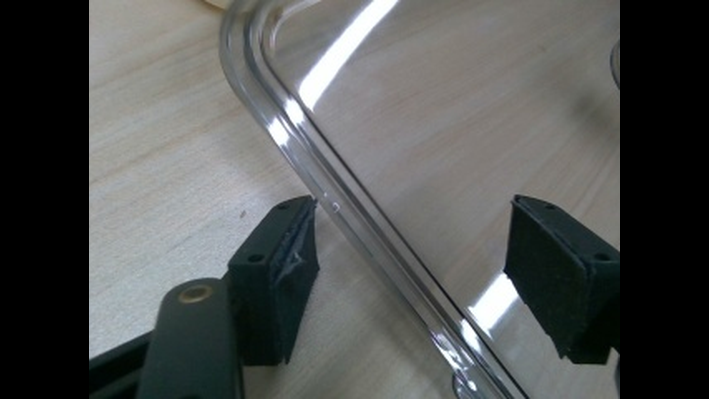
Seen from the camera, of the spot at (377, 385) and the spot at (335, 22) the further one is the spot at (335, 22).
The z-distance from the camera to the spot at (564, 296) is 70 mm.
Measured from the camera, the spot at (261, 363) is 70 mm away.
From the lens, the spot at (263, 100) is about 128 mm away.
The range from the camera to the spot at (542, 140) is 159 mm.
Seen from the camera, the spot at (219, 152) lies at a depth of 116 mm.
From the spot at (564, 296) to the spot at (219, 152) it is 103 mm.
